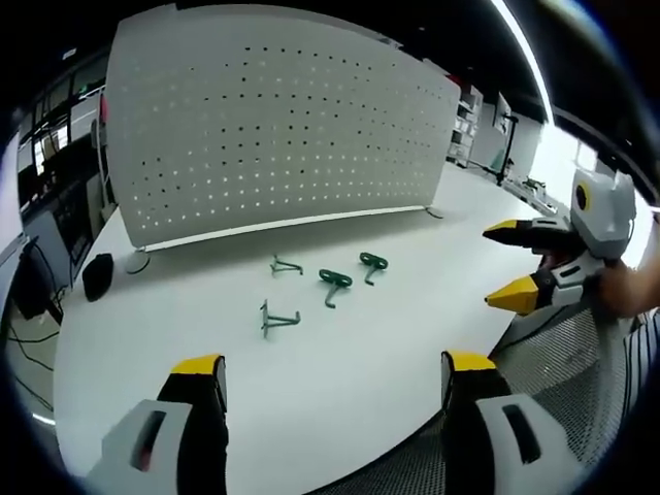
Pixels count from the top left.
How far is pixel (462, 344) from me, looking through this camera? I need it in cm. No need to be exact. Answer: 23 cm
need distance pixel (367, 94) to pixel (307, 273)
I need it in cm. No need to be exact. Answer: 32 cm
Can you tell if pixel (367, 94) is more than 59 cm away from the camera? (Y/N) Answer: N
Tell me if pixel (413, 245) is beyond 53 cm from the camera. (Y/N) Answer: N
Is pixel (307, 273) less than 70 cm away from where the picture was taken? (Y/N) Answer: Y
